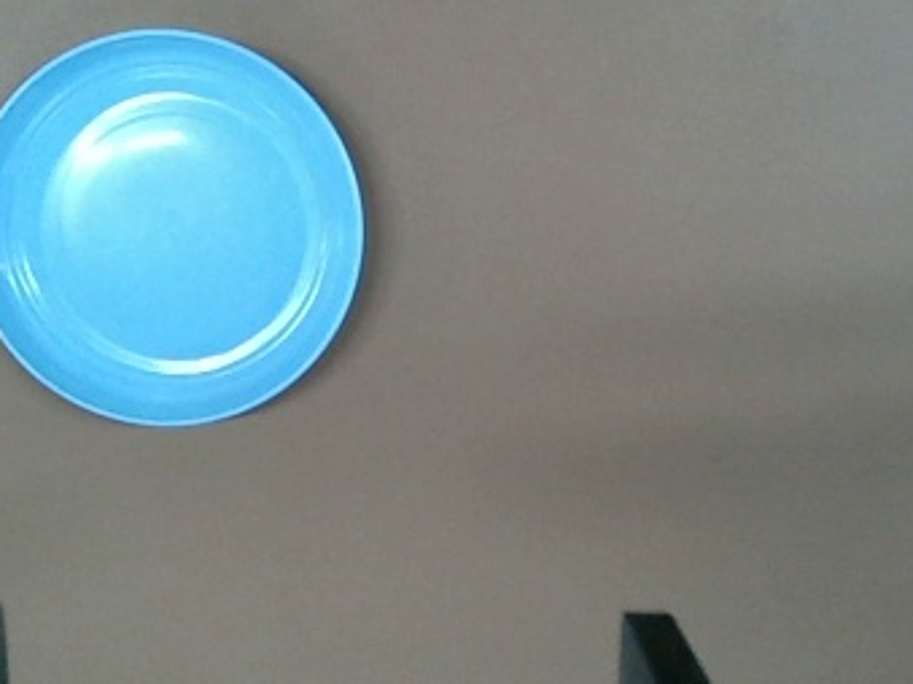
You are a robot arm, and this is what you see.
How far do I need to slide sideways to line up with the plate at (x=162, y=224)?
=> Left 10.4cm.
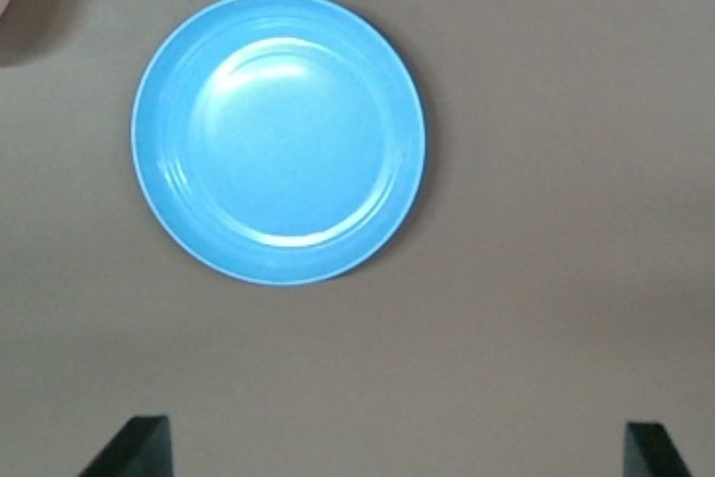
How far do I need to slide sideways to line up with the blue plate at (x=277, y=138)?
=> Left 11.1cm.
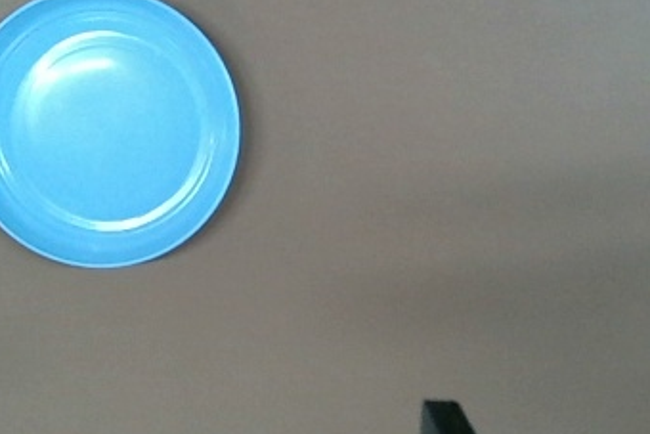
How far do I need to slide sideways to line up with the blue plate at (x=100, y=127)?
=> Left 10.1cm.
